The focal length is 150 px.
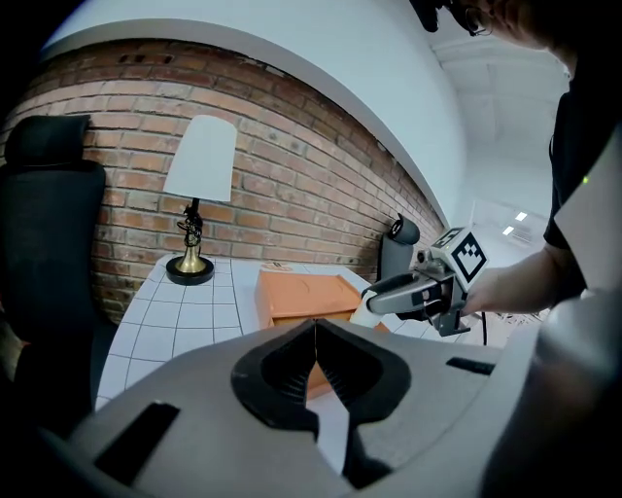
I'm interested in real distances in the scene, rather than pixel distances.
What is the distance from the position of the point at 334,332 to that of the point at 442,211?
177.7cm

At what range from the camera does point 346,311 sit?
0.312 metres

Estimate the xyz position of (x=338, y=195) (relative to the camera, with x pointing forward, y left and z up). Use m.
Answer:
(0.645, -0.121, 0.238)

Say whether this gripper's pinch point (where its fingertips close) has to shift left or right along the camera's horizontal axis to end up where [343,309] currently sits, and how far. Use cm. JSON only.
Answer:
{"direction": "right", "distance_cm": 6.0}

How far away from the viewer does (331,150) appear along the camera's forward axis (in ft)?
1.793

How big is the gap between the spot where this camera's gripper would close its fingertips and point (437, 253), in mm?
199

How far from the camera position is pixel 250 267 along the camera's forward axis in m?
0.488

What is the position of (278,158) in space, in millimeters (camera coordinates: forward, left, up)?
(459, 118, 313)

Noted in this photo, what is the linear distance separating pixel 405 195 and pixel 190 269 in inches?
49.95

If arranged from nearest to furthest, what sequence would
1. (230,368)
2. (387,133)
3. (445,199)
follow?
1. (230,368)
2. (387,133)
3. (445,199)

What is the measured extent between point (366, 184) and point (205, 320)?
837mm

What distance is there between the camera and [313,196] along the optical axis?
22.95 inches

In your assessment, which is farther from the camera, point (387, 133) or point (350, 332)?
point (387, 133)

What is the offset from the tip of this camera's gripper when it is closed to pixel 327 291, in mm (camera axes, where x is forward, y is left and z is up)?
(245, -29, -55)

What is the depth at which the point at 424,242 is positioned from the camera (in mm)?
1509

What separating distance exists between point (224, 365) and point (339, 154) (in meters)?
0.711

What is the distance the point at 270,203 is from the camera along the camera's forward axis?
50.6 centimetres

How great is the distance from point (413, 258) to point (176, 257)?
191.2cm

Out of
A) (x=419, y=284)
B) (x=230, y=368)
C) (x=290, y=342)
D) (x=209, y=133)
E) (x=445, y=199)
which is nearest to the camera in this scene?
(x=230, y=368)

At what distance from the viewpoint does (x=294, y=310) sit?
25.2 centimetres

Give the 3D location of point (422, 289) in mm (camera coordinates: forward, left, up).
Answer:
(167, -148, -56)

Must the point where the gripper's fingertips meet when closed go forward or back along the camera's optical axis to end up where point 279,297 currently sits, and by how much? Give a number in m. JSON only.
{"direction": "forward", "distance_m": 0.164}

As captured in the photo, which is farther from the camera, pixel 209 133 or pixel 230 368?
pixel 209 133

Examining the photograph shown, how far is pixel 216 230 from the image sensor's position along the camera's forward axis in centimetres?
43.8

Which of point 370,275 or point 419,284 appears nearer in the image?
point 419,284

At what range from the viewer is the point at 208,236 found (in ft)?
1.414

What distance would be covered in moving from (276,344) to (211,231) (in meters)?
0.496
